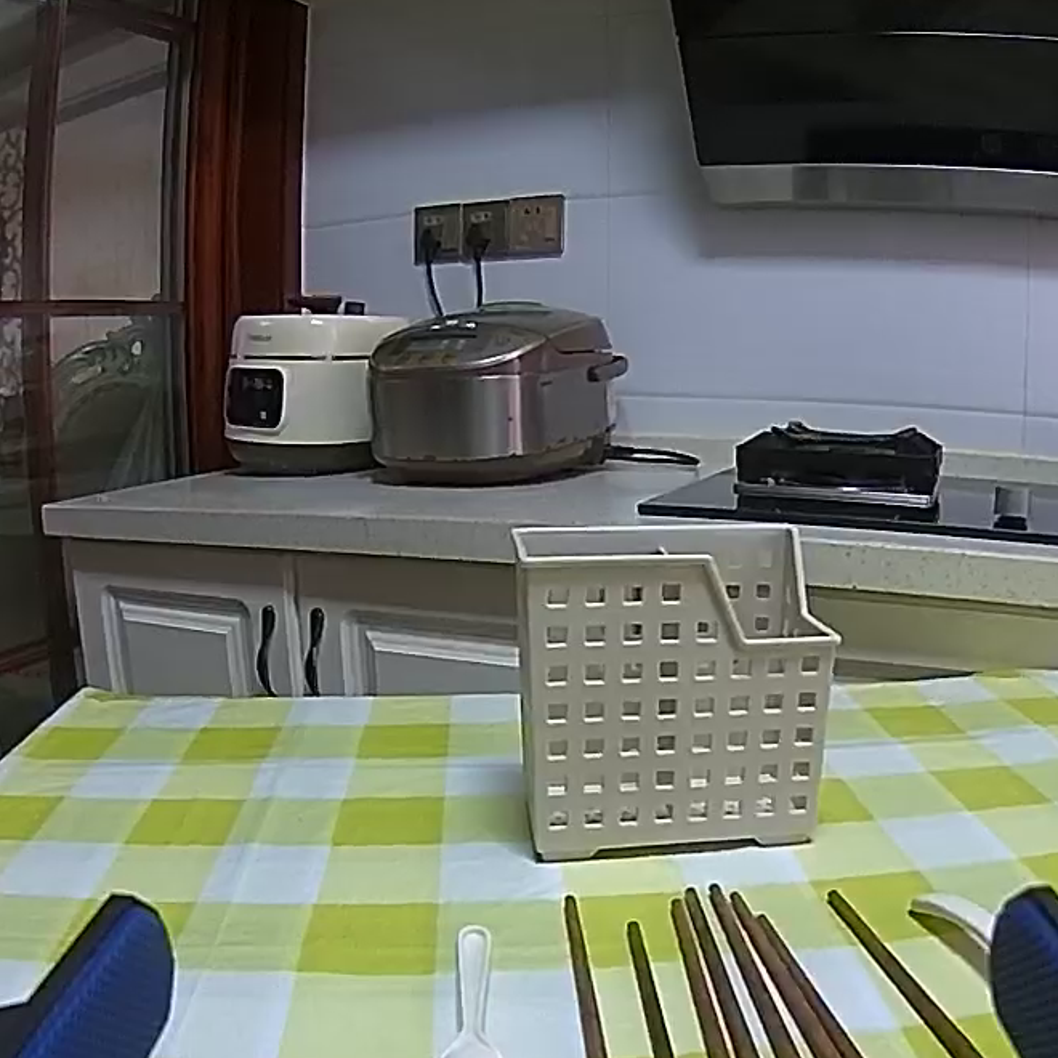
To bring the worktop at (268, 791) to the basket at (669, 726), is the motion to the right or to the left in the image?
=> Right
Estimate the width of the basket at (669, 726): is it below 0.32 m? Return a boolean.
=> True
